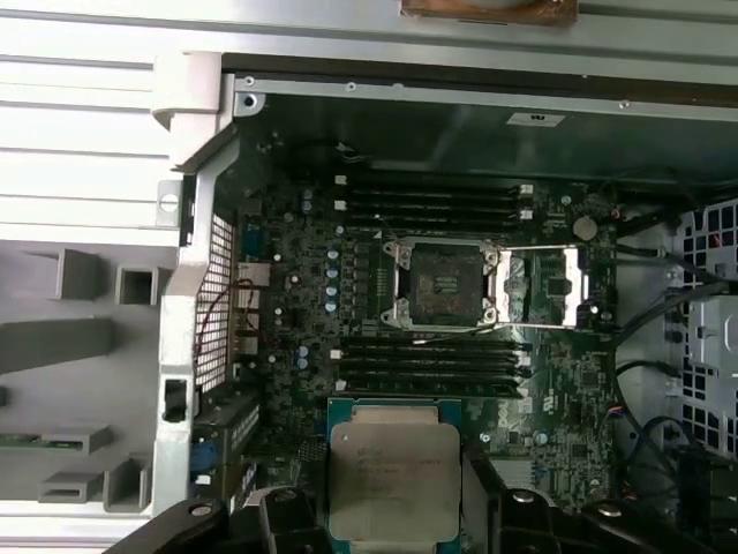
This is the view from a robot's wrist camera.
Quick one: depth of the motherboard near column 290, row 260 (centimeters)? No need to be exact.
37 cm.

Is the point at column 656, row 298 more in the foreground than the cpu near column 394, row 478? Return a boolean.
False

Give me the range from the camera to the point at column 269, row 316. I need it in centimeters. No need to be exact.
36 cm.

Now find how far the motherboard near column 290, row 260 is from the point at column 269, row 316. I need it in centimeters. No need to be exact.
5 cm.

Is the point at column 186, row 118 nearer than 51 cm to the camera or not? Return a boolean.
True

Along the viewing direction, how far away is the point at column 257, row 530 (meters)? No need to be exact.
0.10 m.

